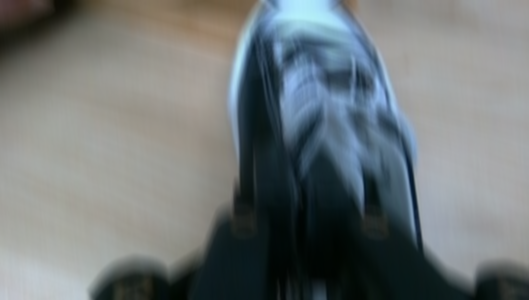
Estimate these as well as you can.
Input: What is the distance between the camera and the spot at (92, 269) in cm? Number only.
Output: 16.8
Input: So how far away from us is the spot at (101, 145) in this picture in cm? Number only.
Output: 20.1
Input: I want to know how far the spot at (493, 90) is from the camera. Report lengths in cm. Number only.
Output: 23.6
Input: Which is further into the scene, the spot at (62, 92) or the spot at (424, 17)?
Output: spot at (424, 17)
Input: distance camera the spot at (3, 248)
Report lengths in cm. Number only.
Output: 17.1
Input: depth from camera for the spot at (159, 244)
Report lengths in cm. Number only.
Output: 17.6
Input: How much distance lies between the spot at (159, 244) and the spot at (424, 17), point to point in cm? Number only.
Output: 25.2
